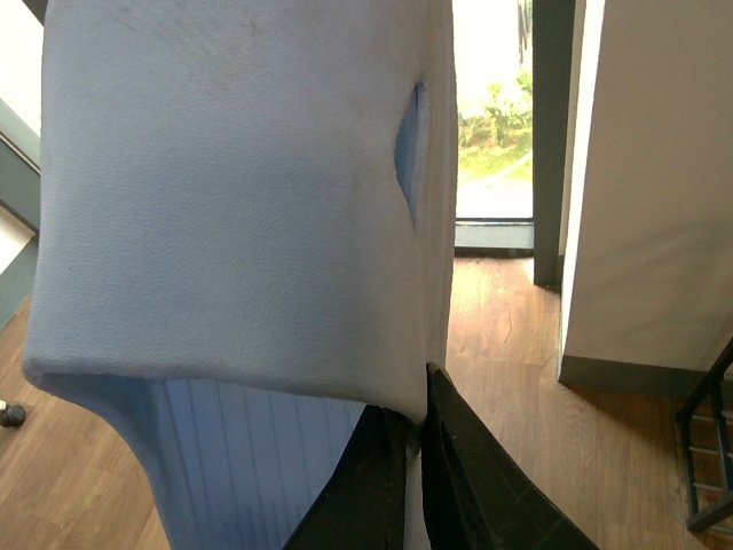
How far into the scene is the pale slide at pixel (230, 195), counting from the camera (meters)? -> 0.07 meters.
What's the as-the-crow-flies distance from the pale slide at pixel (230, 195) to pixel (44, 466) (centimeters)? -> 136 centimeters.
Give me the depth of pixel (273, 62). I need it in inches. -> 3 inches.
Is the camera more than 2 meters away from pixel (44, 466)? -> No.
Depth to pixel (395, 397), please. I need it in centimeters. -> 8 centimeters.
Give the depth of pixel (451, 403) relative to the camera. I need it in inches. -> 3 inches.
